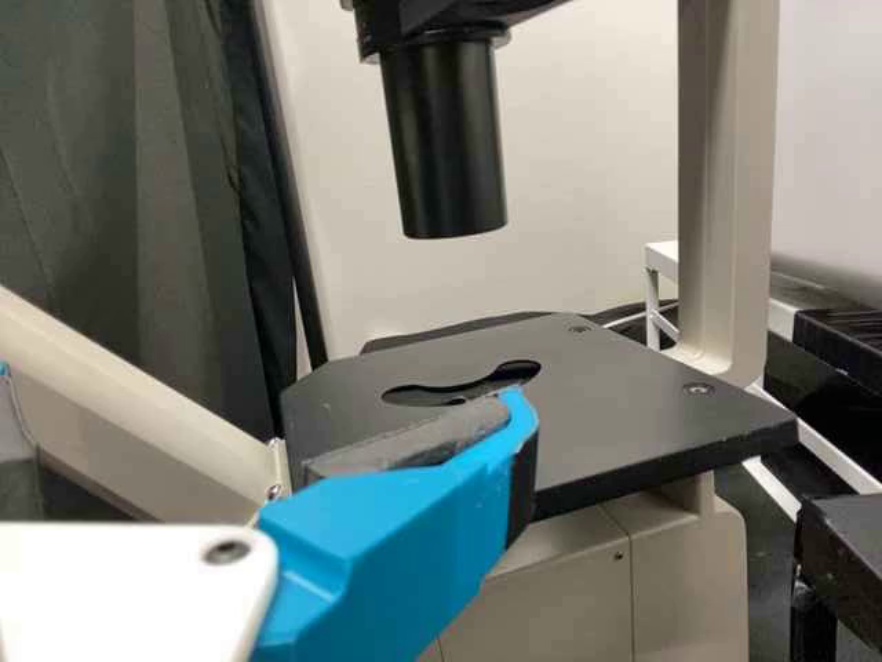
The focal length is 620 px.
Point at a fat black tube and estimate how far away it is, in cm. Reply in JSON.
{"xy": [438, 82], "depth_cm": 23.3}
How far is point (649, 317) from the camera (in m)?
0.628
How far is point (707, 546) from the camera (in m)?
0.283
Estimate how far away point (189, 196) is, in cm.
83.5
